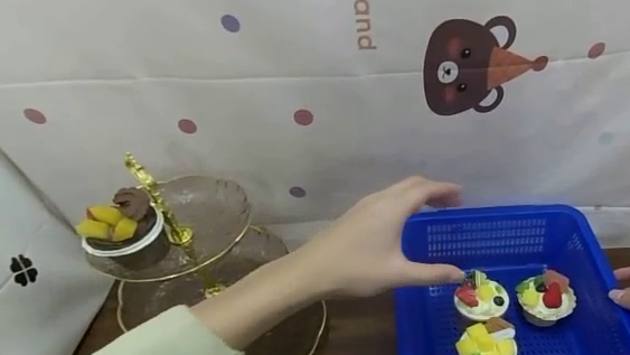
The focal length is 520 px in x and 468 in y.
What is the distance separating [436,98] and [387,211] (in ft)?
0.631

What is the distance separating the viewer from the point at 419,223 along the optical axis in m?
0.698

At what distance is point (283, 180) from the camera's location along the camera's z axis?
65.8 cm

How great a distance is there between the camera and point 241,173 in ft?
2.139

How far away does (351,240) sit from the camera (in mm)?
395

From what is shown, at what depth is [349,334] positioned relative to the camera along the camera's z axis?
2.257 ft

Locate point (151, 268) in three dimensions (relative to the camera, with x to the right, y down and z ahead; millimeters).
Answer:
(-153, 98, 533)

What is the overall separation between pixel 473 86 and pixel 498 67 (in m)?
0.032

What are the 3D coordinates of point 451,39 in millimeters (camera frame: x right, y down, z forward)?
(127, -143, 486)

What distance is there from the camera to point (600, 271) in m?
0.574

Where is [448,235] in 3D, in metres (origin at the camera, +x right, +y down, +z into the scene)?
(0.185, 0.089, 0.705)

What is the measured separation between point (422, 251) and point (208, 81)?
37.0 centimetres

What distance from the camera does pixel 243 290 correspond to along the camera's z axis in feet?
1.264

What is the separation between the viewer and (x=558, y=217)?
0.667 meters

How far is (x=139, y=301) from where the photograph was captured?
63.2 cm
